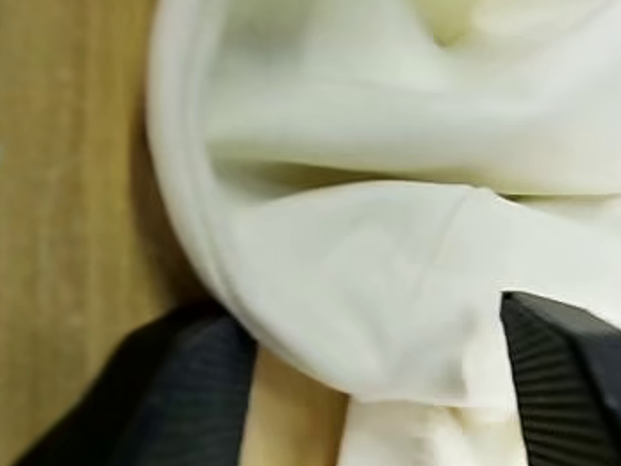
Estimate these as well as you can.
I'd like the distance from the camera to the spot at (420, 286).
around 4.2 in
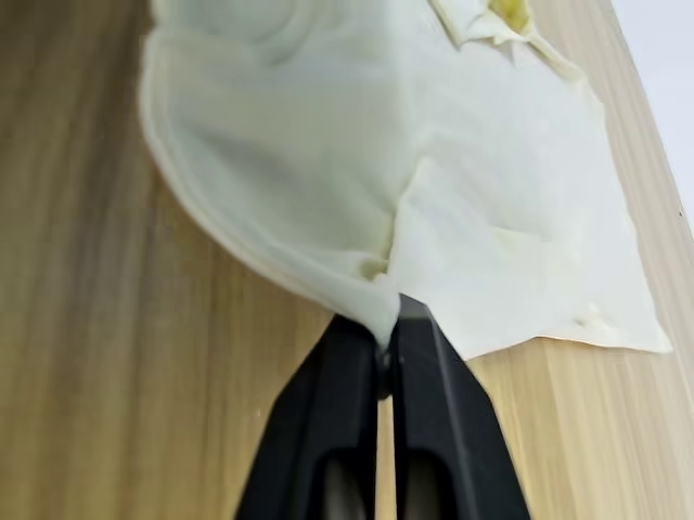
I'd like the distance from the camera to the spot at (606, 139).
around 15.0 in
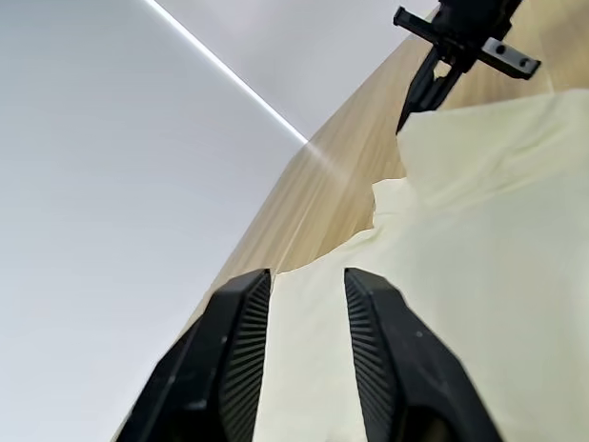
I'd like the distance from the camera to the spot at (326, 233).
around 16.1 in
